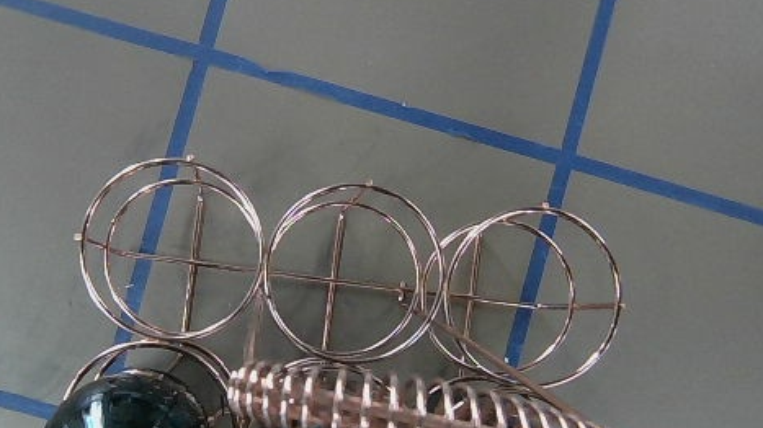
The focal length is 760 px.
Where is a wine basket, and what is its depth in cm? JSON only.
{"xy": [458, 422], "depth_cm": 15.5}
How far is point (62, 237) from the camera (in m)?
0.47
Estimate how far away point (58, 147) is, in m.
0.47
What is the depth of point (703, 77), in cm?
48.0
